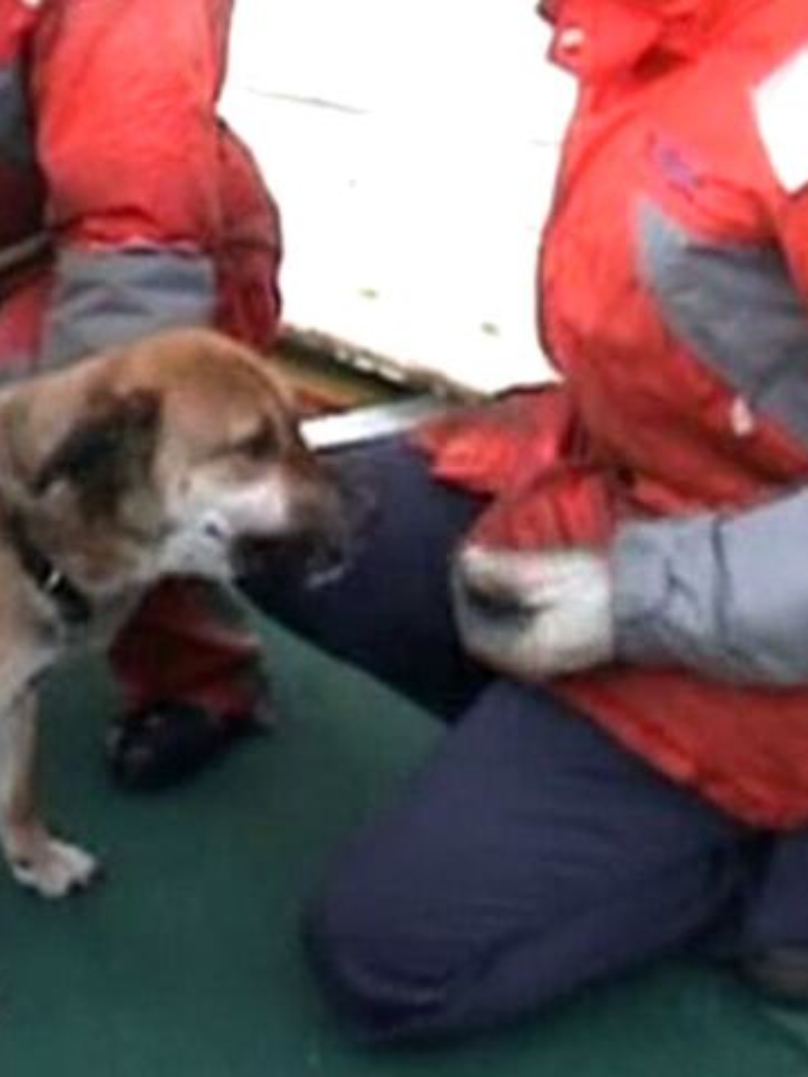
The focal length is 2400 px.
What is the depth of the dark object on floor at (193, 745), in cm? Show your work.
Endpoints: (110, 731), (264, 730)
Real span: about 13.6 cm
Apparent span = sqrt((264 - 110)^2 + (731 - 730)^2) = 154 px
Distance = focal length * real span / apparent span = 2400 * 13.6 / 154 = 211.9 cm
